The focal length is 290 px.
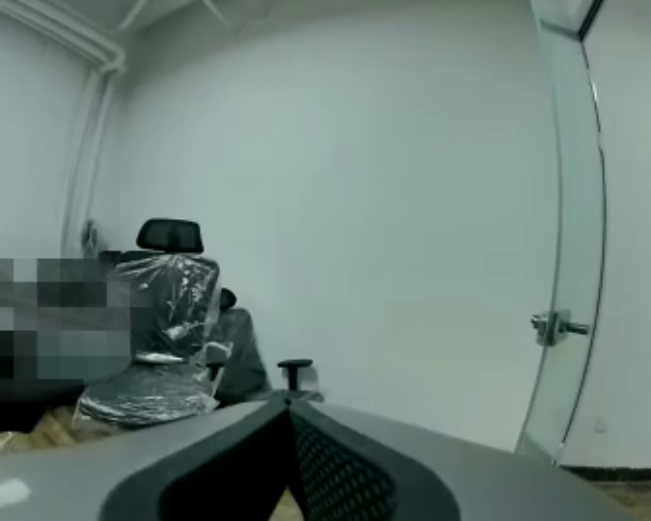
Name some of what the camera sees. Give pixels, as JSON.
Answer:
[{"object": "door", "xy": [568, 259]}]

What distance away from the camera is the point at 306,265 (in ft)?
5.334

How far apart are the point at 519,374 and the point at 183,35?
11.475ft

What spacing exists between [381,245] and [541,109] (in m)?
1.127

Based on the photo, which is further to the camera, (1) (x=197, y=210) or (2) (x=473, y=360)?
(1) (x=197, y=210)

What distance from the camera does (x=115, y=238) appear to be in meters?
2.149

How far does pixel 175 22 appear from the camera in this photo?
84.21 inches

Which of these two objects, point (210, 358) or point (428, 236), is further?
point (428, 236)

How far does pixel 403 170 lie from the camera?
1.486 meters

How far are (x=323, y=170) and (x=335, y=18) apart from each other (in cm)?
111.1

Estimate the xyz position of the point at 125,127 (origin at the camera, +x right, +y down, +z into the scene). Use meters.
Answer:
(-1.839, -1.257, 2.219)

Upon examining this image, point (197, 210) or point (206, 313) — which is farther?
point (197, 210)

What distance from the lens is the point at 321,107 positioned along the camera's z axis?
1641mm

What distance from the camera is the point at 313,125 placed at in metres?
1.651

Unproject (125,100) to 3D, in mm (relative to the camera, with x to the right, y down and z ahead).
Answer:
(-1915, -1583, 2254)

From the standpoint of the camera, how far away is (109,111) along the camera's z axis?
2.135 m

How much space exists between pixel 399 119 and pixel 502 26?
35.45 inches

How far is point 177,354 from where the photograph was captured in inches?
46.11
